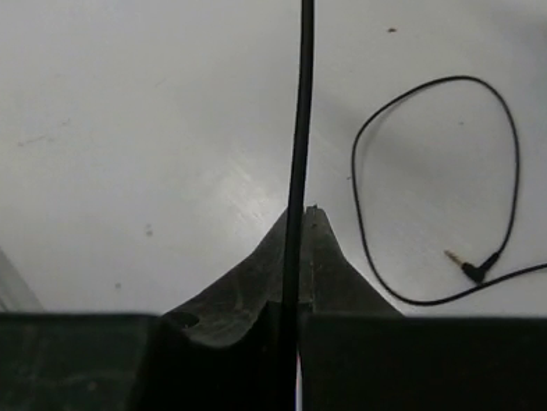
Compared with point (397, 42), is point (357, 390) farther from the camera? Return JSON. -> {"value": false}
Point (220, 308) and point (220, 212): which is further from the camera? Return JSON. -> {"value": "point (220, 212)"}
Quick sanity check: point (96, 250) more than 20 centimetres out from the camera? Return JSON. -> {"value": true}
